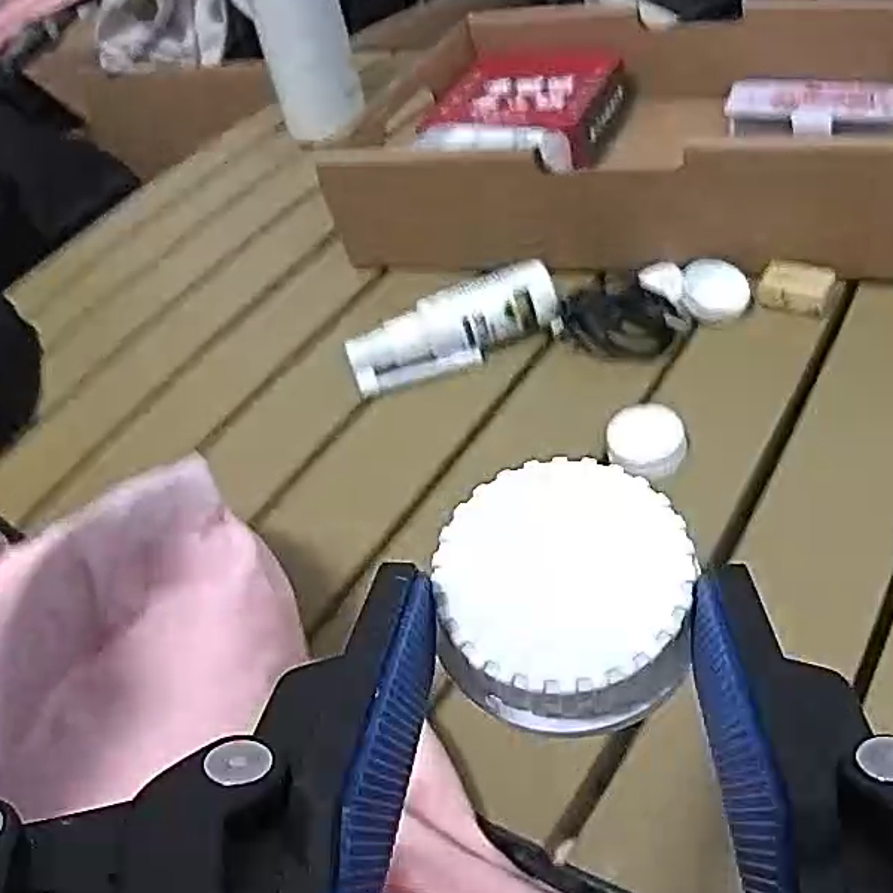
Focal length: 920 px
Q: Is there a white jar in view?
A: yes
